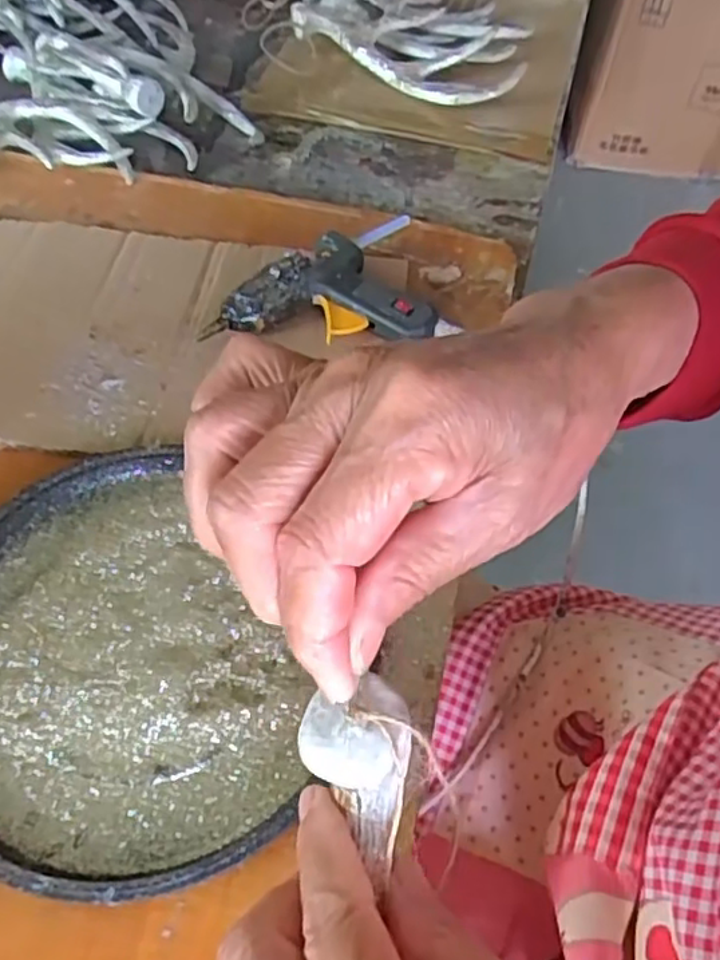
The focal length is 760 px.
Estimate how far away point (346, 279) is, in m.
0.503
